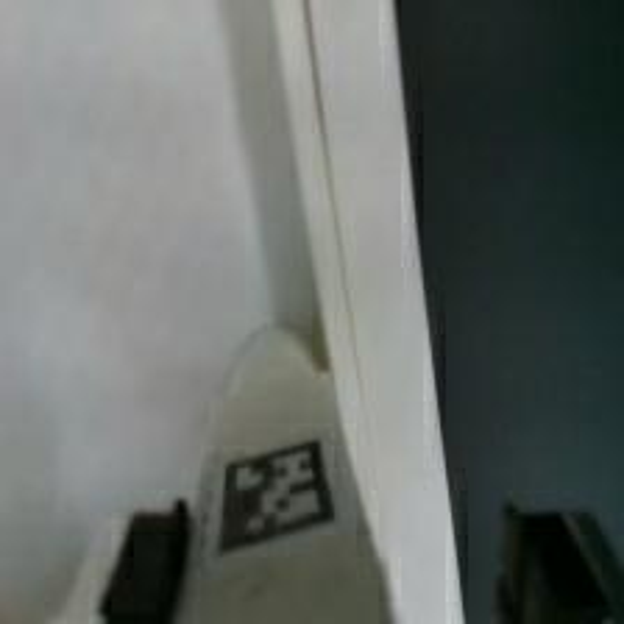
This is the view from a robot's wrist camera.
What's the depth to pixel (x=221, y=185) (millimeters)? Estimated at 135 mm.
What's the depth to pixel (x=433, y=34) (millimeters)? Estimated at 139 mm.
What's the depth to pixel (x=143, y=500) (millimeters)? Estimated at 145 mm.
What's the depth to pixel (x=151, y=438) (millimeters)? Estimated at 143 mm.
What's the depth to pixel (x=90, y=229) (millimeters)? Estimated at 133 mm.
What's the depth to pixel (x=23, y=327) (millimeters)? Estimated at 135 mm.
